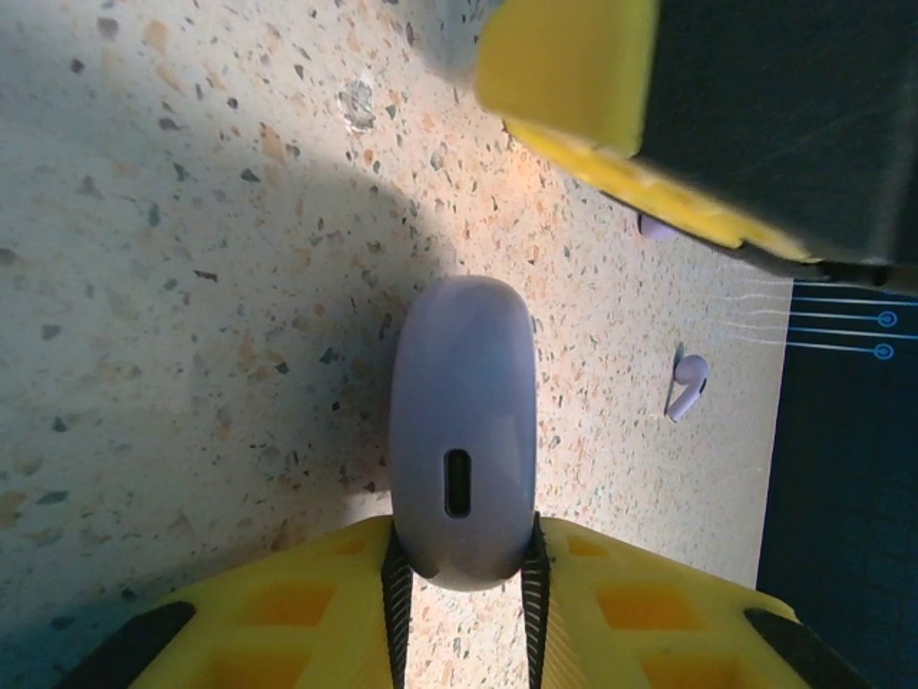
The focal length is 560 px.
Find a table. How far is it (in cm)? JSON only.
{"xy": [172, 287], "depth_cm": 6.9}
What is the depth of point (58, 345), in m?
0.060
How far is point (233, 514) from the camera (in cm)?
7.9
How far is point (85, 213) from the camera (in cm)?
6.1
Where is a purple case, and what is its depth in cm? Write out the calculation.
Position in the image: (462, 402)
Edges: (463, 276), (463, 590)
Size in the image = 590 - 276 = 314 px
Real size ~ 4.5 cm
Depth = focal length * real size / size in the image = 560 * 4.5 / 314 = 8.0 cm
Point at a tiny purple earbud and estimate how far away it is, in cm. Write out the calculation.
Position in the image: (689, 385)
Edges: (680, 418), (695, 355)
Size in the image = sqrt((695 - 680)**2 + (418 - 355)**2) = 65 px
Real size ~ 2.9 cm
Depth = focal length * real size / size in the image = 560 * 2.9 / 65 = 25.0 cm
